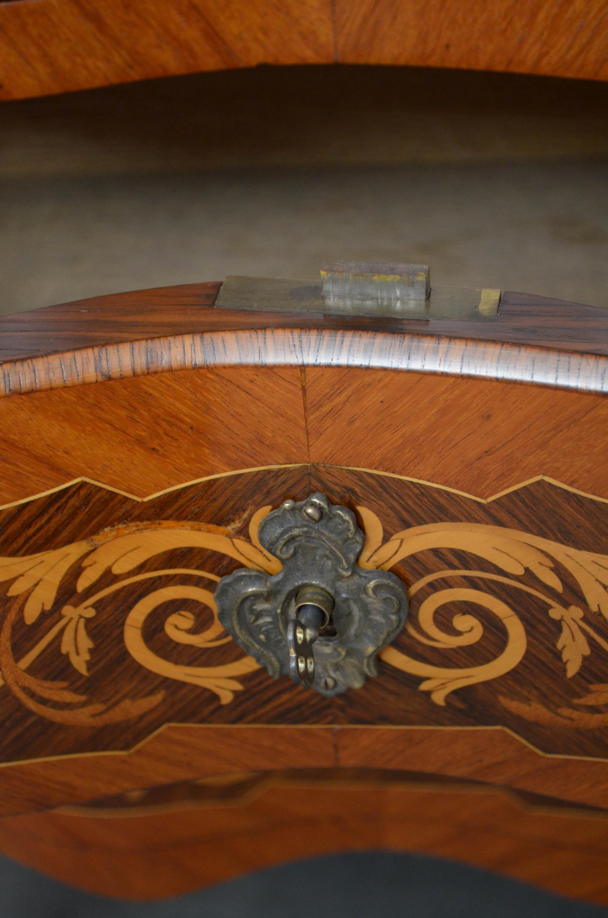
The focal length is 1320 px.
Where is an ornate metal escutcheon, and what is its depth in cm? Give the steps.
Location: (314, 599)
Edges: (283, 504), (342, 691)
Size in pixels = sqrt((342 - 283)^2 + (691 - 504)^2) = 196 px
Physical size ≈ 4.8 cm
Depth = focal length * physical size / size in pixels = 1320 * 4.8 / 196 = 32.3 cm
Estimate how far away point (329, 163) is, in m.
0.395
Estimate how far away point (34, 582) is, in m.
0.332
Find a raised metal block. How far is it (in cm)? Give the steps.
Location: (375, 282)
Edges: (322, 281), (430, 284)
Size in pixels = sqrt((430 - 322)^2 + (284 - 281)^2) = 108 px
Physical size ≈ 2.4 cm
Depth = focal length * physical size / size in pixels = 1320 * 2.4 / 108 = 29.3 cm
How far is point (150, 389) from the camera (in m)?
0.293
